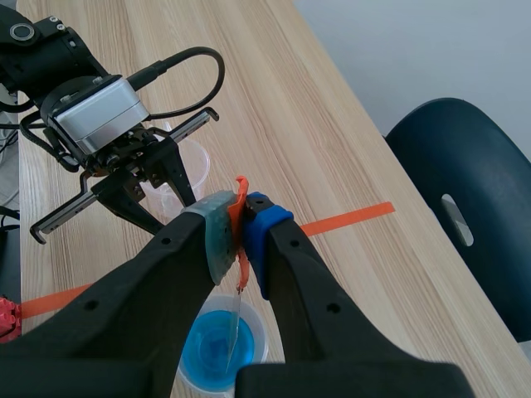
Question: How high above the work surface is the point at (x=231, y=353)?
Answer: 1.7 cm

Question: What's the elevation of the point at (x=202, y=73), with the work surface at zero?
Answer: 0.0 cm

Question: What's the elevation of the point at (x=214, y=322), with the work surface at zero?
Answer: 2.7 cm

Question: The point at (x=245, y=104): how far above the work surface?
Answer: 0.0 cm

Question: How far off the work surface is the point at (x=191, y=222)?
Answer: 33.9 cm

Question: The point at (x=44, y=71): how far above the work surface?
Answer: 24.2 cm

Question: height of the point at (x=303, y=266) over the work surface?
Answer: 35.4 cm

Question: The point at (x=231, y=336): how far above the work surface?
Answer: 2.3 cm

